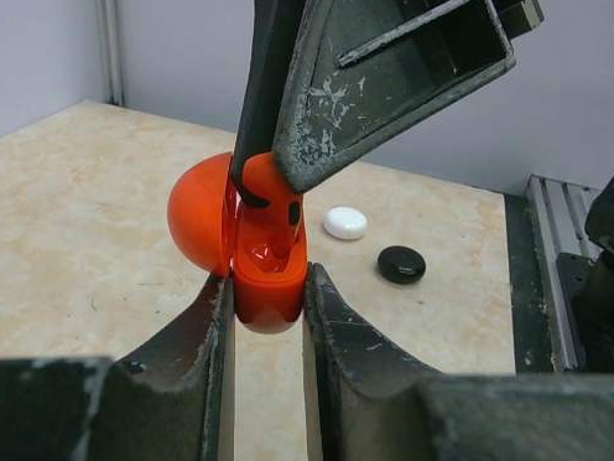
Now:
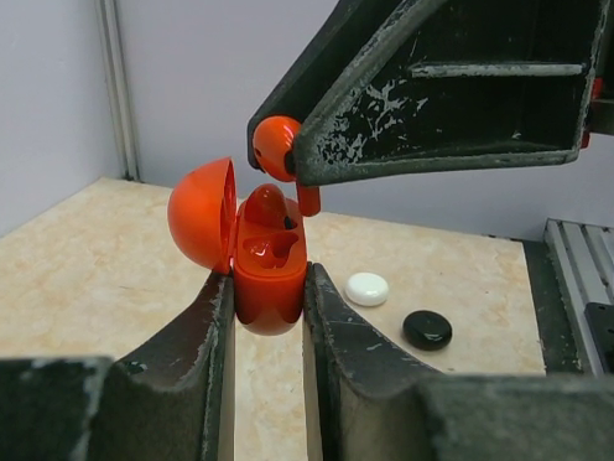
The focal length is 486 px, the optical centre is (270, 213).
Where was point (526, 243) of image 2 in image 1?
[507, 196]
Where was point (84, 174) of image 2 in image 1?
[67, 94]
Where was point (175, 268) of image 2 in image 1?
[154, 190]
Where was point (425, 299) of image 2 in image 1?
[402, 236]
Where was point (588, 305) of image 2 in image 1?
[560, 255]
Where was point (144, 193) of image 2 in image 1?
[127, 118]
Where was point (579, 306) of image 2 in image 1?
[552, 256]
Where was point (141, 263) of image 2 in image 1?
[120, 183]
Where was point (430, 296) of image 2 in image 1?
[407, 235]
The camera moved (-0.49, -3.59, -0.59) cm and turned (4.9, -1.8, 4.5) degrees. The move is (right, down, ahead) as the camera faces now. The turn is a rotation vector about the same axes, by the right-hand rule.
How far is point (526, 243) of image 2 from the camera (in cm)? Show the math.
In image 1: (507, 196)
Lens distortion: small
Corrected for the turn = (507, 196) rotated by (-4.9, 1.8, -4.5) degrees = (525, 218)
Shift in y = 218 - 243 = -25 px
Pixels from centre = 218 - 213 = 5 px
Depth = (focal length * move down - pixels from centre * move ahead) / shift = (486 * (-3.59) - 5 * (-0.59)) / (-25) = (-1744.74 - (-2.95)) / (-25) = -1741.79 / (-25) = 69.7 cm
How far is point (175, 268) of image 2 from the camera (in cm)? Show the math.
In image 1: (154, 190)
Lens distortion: small
Corrected for the turn = (154, 190) rotated by (-4.9, 1.8, -4.5) degrees = (170, 240)
Shift in y = 240 - 268 = -28 px
Pixels from centre = 240 - 213 = 27 px
Depth = (focal length * move down - pixels from centre * move ahead) / shift = (486 * (-3.59) - 27 * (-0.59)) / (-28) = (-1744.74 - (-15.93)) / (-28) = -1728.81 / (-28) = 61.7 cm
